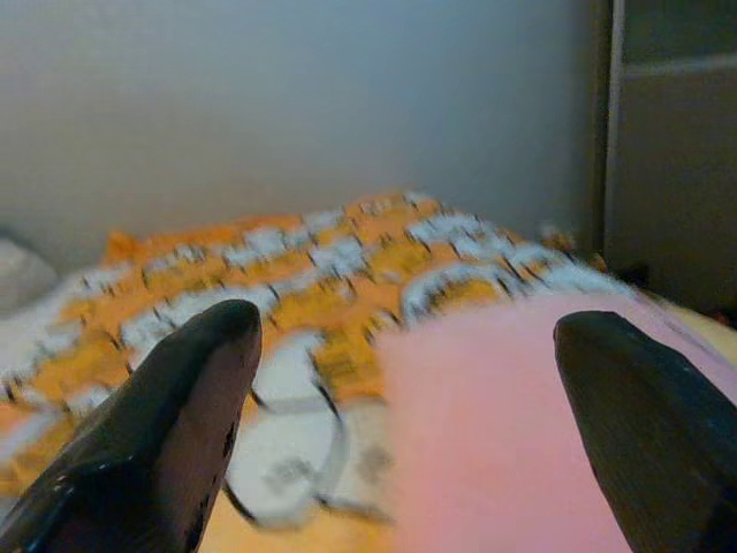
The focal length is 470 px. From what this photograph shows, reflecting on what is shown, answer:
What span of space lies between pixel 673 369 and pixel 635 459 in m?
0.02

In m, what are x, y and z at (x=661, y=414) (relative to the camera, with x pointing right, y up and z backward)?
(0.042, -0.020, -0.067)

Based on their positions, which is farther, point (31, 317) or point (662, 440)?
point (31, 317)

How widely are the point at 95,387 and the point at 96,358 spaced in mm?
92

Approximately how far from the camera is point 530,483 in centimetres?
22.0

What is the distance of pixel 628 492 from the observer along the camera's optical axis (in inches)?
3.06

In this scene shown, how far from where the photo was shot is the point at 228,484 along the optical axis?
0.41 meters

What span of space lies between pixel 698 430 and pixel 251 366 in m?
0.08

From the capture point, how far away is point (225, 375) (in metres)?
0.08

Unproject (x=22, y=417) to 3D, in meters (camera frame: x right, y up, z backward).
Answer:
(-0.427, -0.171, -0.568)

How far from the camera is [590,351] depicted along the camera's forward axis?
0.289 ft

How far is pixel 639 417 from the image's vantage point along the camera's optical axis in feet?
0.24

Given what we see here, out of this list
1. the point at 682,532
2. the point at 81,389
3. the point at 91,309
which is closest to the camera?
the point at 682,532

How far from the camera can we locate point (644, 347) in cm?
7.8

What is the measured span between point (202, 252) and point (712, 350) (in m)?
0.95

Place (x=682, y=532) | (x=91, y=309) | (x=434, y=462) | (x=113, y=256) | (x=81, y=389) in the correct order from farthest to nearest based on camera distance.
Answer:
(x=113, y=256) → (x=91, y=309) → (x=81, y=389) → (x=434, y=462) → (x=682, y=532)

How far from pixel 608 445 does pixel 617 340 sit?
0.063 ft

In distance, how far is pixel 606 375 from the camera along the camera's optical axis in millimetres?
82

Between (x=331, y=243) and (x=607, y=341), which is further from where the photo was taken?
(x=331, y=243)

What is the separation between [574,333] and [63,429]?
607mm

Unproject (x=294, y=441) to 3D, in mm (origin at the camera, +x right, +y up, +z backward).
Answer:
(-74, -157, -446)

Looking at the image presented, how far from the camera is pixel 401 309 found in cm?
65.5

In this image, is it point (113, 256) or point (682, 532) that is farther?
point (113, 256)
